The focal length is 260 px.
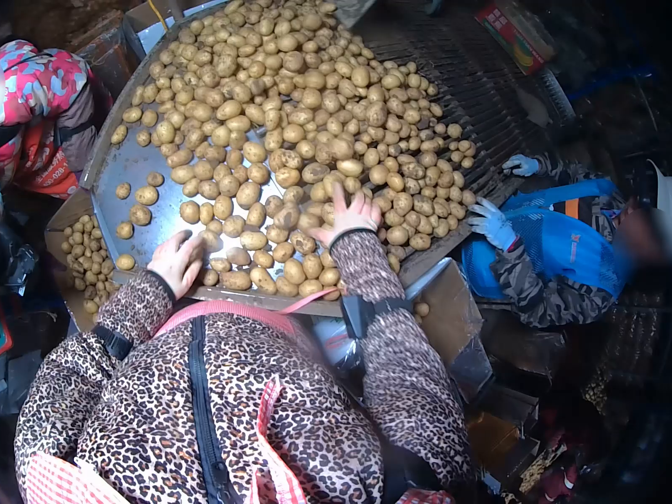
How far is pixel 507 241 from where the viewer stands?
537 millimetres

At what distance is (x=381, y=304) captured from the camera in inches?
15.39

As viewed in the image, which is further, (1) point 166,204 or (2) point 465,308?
(2) point 465,308

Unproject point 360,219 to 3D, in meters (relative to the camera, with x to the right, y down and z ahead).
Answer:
(0.045, -0.062, 0.484)

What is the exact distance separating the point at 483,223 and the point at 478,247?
217 mm

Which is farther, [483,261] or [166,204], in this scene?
[483,261]

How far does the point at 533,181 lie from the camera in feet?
2.26

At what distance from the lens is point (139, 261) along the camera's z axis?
1.463ft

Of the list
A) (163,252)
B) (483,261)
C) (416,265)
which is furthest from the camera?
(483,261)

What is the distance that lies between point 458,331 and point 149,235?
2.717 ft

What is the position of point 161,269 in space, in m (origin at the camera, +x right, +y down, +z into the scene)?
(-0.286, 0.028, 0.356)

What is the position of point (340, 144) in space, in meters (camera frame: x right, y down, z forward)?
(0.011, -0.209, 0.476)

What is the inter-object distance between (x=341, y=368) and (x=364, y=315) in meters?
0.20

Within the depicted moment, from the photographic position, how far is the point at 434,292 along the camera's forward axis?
0.79 metres

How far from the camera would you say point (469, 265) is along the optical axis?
0.78 m

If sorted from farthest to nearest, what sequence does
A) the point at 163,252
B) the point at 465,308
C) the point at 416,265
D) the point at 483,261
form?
the point at 483,261
the point at 465,308
the point at 416,265
the point at 163,252

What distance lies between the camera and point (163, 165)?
0.47 metres

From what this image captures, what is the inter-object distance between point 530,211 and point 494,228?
7.20 inches

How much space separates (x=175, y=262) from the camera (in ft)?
1.21

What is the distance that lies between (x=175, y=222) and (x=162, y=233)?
0.04 meters

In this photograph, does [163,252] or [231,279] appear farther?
[231,279]

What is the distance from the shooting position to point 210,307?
38.2cm

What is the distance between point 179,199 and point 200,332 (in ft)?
1.18
